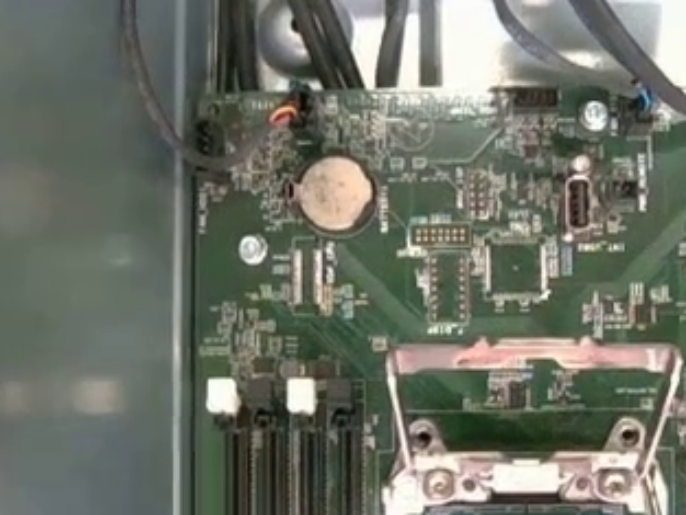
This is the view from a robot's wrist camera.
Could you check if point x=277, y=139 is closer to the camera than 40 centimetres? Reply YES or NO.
YES
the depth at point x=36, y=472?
around 17.0 centimetres
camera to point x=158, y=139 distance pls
around 23.7 centimetres
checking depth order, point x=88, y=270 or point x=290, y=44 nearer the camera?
point x=88, y=270
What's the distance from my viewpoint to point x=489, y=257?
around 23.5 centimetres
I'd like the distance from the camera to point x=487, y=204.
around 23.7 centimetres
